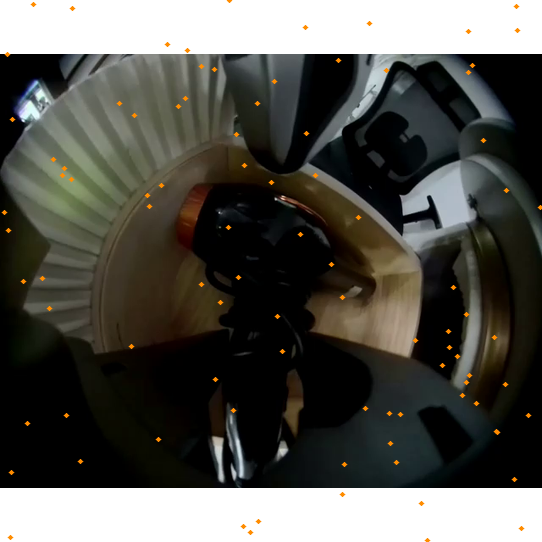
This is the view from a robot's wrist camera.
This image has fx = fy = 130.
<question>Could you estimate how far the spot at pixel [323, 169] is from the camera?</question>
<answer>Roughly 36.9 cm from the viewpoint.</answer>
